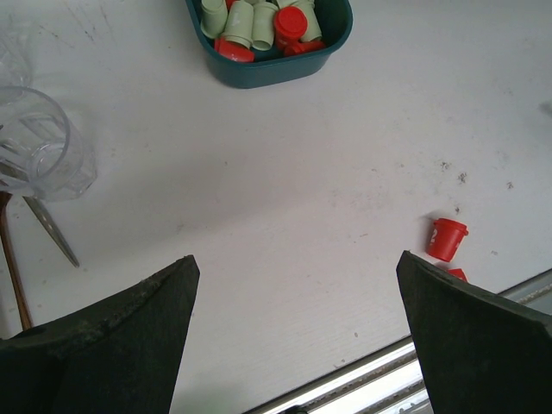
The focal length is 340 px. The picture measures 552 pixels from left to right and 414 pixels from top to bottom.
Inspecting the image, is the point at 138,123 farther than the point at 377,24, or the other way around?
the point at 377,24

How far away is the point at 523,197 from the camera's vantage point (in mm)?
413

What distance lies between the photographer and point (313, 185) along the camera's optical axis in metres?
0.378

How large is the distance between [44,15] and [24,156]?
16.8 cm

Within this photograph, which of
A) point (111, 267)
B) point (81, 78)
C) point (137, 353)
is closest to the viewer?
point (137, 353)

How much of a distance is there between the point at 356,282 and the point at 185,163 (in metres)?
0.224

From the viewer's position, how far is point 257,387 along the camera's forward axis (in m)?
0.333

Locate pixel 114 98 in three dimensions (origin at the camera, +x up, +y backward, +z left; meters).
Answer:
(0.119, -0.363, 0.176)

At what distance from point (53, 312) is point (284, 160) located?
27.4 cm

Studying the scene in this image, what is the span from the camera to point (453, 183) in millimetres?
404

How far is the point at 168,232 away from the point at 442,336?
29.5 centimetres

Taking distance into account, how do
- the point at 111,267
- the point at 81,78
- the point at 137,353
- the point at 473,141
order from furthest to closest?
the point at 473,141
the point at 81,78
the point at 111,267
the point at 137,353

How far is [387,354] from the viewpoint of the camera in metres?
0.357

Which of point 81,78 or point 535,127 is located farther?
point 535,127

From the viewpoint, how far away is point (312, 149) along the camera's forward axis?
0.385 metres

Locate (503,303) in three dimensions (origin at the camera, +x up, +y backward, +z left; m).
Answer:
(-0.023, -0.081, -0.055)

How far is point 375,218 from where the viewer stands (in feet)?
1.252

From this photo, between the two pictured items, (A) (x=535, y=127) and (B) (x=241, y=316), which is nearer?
(B) (x=241, y=316)

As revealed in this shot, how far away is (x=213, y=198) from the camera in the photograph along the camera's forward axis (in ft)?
1.180

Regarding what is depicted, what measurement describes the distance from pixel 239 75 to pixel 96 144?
0.167 m

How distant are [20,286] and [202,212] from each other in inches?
7.21

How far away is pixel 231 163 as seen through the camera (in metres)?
0.369

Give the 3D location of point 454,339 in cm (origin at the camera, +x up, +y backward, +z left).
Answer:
(-3.7, -9.4, -5.0)
